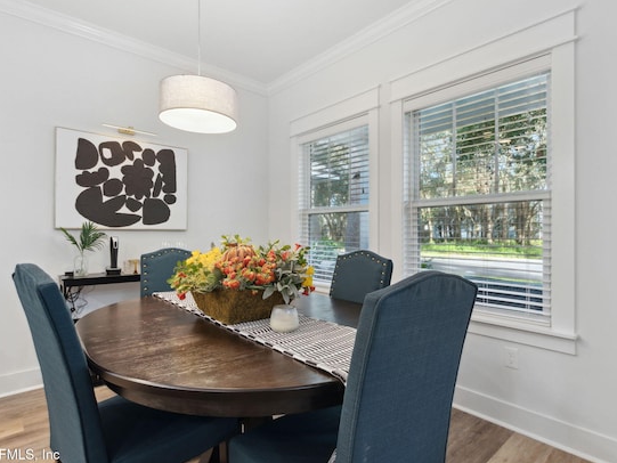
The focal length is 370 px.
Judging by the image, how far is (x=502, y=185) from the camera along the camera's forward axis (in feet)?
7.51

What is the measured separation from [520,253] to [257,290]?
1635 millimetres

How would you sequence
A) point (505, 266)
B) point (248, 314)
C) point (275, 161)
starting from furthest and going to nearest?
point (275, 161) → point (505, 266) → point (248, 314)

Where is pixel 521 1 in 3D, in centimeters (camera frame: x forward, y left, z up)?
(216, -122, 131)

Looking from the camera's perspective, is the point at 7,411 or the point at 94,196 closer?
the point at 7,411

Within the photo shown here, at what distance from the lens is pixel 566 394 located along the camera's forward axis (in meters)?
2.01

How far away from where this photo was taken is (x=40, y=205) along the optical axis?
270cm

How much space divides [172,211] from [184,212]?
0.36 ft

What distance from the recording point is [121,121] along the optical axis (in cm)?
310

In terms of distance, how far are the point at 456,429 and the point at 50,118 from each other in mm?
3504

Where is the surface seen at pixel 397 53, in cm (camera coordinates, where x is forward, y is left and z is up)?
(281, -67, 134)

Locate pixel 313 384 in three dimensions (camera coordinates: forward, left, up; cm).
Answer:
(98, -1, -41)

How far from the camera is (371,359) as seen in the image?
2.68 feet

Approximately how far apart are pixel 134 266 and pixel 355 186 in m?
1.96

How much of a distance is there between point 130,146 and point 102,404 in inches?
91.1

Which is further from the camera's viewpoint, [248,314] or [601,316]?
[601,316]

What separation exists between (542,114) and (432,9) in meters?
1.07

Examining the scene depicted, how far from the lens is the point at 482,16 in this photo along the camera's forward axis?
2328 millimetres

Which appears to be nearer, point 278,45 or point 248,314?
point 248,314

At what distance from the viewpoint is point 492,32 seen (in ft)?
7.48

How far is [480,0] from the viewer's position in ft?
7.67

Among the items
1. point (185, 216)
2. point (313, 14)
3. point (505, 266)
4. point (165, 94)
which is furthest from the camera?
point (185, 216)

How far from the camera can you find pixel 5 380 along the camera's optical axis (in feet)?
8.36
